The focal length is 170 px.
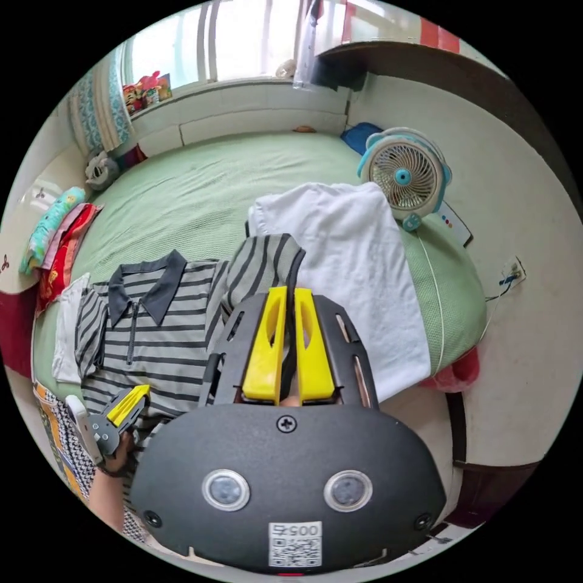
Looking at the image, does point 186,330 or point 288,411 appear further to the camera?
point 186,330

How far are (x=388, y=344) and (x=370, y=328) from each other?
50 millimetres

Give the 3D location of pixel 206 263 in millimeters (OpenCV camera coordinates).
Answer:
(-228, -80, 404)

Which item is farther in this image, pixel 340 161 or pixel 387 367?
pixel 340 161

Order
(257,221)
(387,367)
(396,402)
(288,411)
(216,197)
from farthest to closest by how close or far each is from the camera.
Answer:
(396,402), (216,197), (257,221), (387,367), (288,411)

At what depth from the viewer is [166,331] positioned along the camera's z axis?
0.327m

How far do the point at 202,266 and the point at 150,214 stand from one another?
431 mm

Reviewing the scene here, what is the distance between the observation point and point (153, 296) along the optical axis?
352 millimetres

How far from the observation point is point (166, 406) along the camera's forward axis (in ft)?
0.836

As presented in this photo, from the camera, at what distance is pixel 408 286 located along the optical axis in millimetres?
283

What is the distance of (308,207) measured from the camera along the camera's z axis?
278 mm

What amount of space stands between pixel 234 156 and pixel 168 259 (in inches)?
29.88

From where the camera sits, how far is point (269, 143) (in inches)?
33.59

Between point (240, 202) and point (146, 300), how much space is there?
1.378ft

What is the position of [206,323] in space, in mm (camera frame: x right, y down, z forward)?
(-193, 64, 343)

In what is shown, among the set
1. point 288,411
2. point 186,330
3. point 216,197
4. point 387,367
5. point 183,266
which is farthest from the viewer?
point 216,197

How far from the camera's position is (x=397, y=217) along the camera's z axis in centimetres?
50.1

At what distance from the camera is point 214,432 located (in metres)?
0.041

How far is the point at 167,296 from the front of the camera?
1.177ft

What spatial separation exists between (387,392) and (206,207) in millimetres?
699

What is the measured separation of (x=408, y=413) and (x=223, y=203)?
4.451 ft

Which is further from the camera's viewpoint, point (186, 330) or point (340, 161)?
point (340, 161)

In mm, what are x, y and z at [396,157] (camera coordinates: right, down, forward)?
(324, -431, 373)
